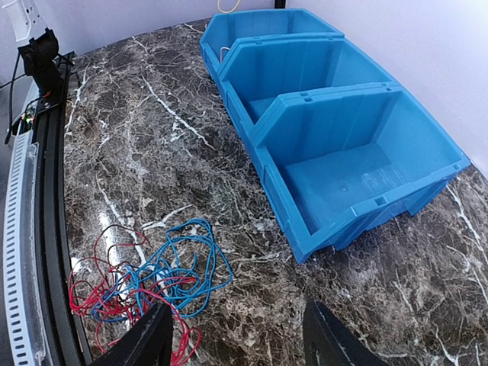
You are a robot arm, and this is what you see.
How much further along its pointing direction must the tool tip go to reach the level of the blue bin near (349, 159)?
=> ~28.8 cm
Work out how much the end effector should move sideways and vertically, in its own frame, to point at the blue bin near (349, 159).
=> 16.9 cm to the right, 4.0 cm down
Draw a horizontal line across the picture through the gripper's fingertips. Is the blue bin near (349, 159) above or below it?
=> above
